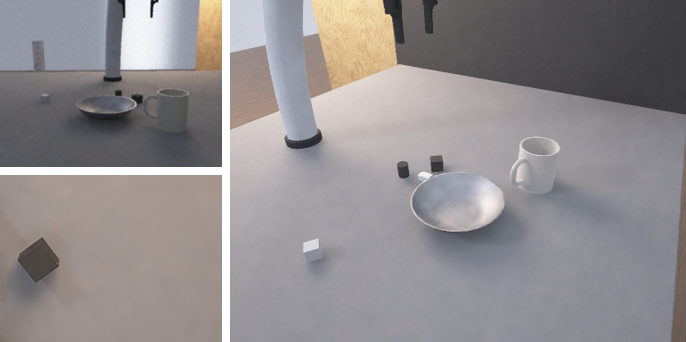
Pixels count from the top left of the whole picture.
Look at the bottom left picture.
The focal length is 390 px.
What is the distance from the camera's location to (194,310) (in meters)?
0.41

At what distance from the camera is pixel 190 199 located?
0.39 meters

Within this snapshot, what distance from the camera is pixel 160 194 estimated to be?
1.250ft

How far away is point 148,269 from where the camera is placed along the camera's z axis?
1.304 ft

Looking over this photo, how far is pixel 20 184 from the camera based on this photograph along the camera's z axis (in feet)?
1.18
